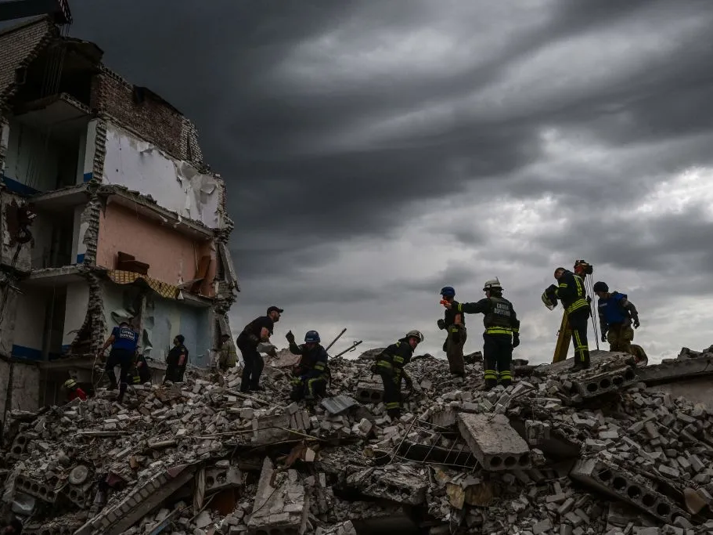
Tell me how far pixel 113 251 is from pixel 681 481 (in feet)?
50.2

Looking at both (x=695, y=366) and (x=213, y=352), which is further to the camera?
(x=213, y=352)

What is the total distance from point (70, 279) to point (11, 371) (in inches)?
109

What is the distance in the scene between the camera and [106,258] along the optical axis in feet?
59.2

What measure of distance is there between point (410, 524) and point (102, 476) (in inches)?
189

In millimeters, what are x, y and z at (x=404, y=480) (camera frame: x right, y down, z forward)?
(593, 2649, 8127)

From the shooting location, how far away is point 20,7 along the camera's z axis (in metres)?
16.7

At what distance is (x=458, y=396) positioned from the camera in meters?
9.52

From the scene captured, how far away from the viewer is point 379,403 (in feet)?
35.1

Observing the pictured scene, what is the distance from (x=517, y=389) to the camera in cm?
930

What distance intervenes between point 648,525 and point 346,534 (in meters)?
3.51

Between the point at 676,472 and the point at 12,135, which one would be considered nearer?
the point at 676,472

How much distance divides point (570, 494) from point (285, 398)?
550cm

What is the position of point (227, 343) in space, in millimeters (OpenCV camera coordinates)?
(-3798, 2232, 19116)

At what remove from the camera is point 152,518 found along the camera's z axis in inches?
350

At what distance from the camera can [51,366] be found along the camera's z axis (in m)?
17.3

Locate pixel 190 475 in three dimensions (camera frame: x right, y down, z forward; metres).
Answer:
(-2.32, 2.90, 9.08)

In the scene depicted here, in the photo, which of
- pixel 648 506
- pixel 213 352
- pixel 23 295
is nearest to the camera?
pixel 648 506

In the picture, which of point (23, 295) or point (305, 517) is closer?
point (305, 517)

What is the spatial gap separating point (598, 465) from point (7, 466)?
10.3 metres

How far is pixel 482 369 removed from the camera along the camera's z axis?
40.1ft

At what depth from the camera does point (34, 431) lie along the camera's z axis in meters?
12.1

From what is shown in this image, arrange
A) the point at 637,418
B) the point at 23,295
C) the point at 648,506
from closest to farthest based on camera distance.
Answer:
1. the point at 648,506
2. the point at 637,418
3. the point at 23,295
